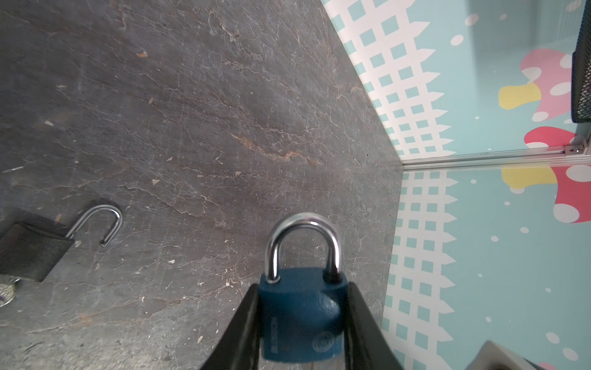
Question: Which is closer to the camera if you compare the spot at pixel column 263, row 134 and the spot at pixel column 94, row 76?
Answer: spot at pixel column 94, row 76

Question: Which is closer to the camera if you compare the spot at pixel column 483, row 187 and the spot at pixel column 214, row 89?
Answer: spot at pixel column 214, row 89

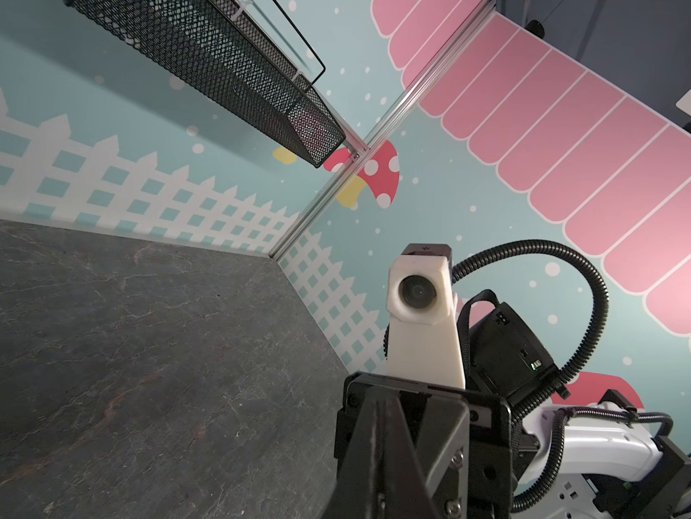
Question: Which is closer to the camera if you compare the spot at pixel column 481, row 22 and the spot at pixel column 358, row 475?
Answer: spot at pixel column 358, row 475

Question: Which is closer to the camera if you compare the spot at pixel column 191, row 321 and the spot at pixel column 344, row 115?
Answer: spot at pixel column 191, row 321

